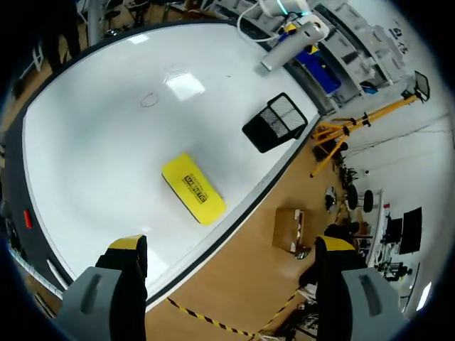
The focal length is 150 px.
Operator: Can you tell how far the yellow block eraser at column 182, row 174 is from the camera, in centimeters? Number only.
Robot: 20.9
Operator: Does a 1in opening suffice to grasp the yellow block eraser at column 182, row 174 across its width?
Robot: No.
